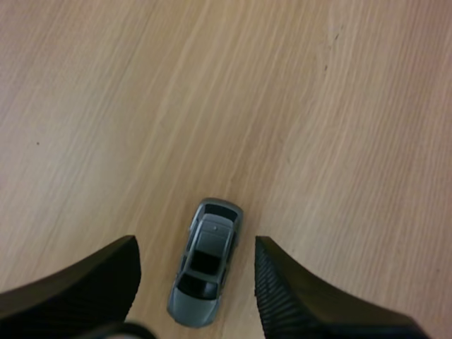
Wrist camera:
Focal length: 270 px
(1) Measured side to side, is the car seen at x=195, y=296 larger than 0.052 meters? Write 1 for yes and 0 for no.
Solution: 0
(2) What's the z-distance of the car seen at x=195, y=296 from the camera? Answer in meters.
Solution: Somewhere near 0.139 meters.
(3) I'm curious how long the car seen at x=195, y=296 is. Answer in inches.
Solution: Roughly 2.7 inches.
